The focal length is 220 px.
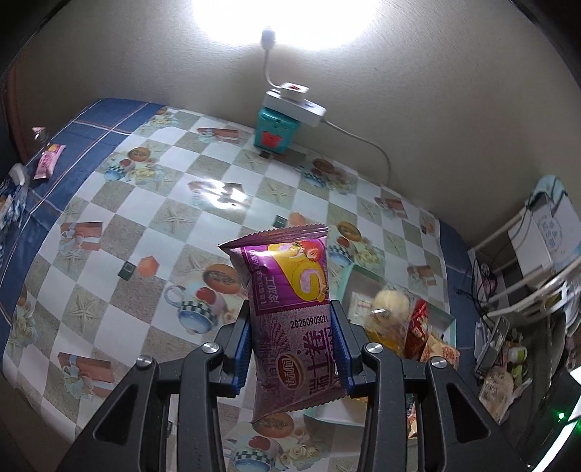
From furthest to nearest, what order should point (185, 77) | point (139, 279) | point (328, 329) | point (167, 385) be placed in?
point (185, 77)
point (139, 279)
point (328, 329)
point (167, 385)

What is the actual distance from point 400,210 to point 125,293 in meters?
0.57

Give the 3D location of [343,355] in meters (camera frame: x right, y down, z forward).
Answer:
(0.021, 0.042, 0.080)

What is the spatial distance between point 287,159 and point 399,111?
26.7cm

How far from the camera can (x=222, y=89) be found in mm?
382

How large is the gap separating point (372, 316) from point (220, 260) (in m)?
0.22

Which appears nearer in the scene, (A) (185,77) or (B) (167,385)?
(B) (167,385)

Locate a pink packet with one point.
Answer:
(47, 161)

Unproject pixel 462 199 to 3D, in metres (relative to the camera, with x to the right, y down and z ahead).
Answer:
(0.500, -0.143, 0.489)

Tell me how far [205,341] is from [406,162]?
54.4cm

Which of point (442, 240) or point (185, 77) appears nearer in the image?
point (185, 77)

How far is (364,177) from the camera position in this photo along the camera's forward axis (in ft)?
1.63

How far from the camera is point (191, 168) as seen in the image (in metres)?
0.34

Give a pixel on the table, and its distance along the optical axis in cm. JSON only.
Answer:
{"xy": [145, 203], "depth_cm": 28.4}

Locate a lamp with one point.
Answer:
(268,39)

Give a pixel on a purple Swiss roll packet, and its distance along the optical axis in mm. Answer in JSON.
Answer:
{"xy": [290, 290], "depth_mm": 100}

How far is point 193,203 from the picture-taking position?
31.5 cm

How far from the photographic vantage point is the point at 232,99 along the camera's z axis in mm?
402

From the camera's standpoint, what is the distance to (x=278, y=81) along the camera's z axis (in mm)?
356

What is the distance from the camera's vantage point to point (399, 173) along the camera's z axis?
48.7 centimetres

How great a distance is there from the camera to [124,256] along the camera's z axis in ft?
0.78
